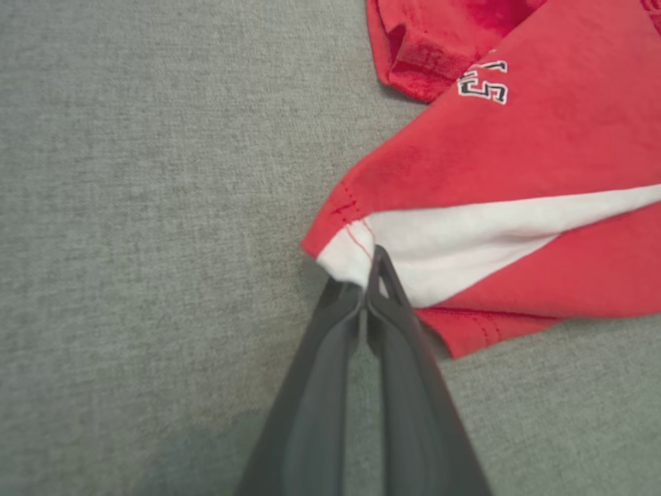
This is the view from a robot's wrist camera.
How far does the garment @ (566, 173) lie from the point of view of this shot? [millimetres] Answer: Approx. 119 millimetres
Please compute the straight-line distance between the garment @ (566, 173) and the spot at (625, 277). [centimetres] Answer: Approx. 4.6 centimetres
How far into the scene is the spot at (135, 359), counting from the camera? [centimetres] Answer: Approx. 8.9 centimetres
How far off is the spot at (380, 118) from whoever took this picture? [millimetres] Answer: Approx. 134 millimetres
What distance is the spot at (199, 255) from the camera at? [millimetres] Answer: Approx. 101 millimetres
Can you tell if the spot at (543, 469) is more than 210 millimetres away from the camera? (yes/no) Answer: No
